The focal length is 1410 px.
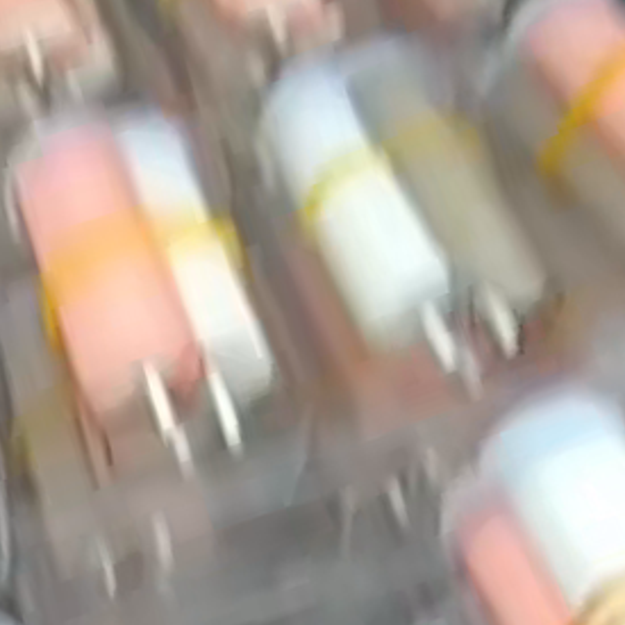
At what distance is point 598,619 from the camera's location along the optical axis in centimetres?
20.4

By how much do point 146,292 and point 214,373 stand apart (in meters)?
0.018

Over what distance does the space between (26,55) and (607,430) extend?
6.02 inches

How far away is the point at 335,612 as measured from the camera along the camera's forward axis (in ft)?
0.913

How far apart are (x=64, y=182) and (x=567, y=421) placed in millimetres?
101

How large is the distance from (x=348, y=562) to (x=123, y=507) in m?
0.045

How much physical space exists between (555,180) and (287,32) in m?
0.068

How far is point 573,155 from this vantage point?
282 mm

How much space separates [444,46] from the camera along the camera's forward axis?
0.338 m

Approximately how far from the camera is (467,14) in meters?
0.332

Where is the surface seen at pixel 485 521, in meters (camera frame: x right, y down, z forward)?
(0.027, 0.032, 0.225)

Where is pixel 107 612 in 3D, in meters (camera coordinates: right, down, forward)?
(-0.038, 0.056, 0.264)

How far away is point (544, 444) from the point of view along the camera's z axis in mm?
221

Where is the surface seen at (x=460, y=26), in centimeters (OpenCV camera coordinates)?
(3.5, -6.7, 33.3)

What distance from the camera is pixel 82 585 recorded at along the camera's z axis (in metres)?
0.264

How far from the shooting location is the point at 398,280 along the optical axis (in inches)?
9.95

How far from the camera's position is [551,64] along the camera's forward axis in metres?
0.289

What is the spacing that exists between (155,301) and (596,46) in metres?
0.108
